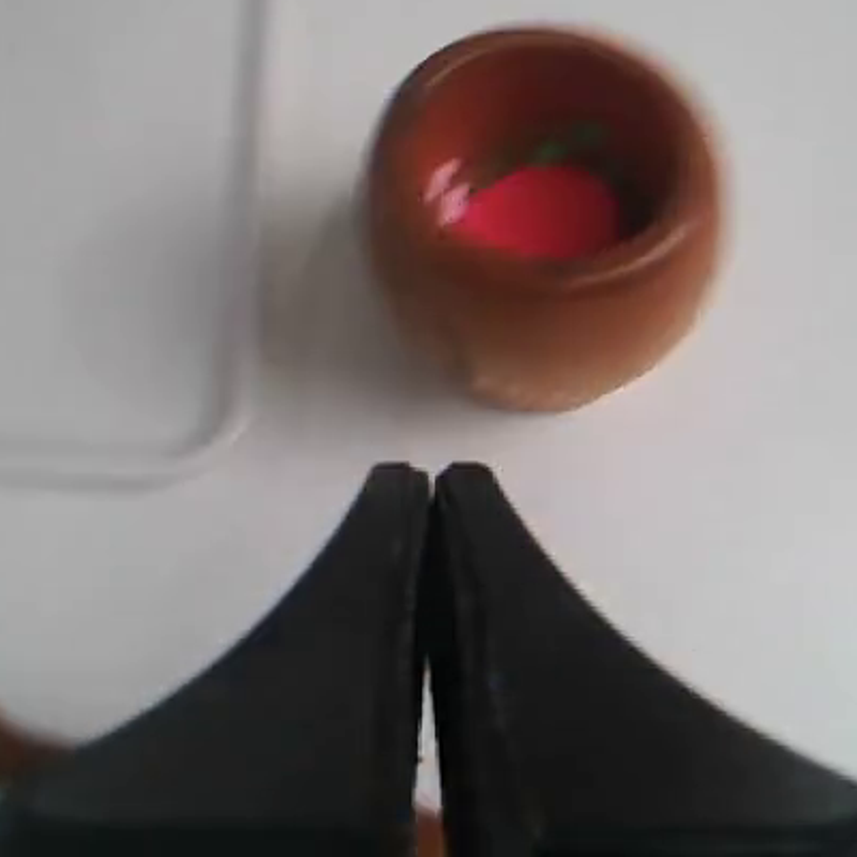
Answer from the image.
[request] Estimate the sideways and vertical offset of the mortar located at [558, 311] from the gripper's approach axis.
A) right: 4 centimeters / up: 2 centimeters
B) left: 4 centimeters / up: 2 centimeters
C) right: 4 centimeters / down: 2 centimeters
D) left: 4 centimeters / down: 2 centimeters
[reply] C
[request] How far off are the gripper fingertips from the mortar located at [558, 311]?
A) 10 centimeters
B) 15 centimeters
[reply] B
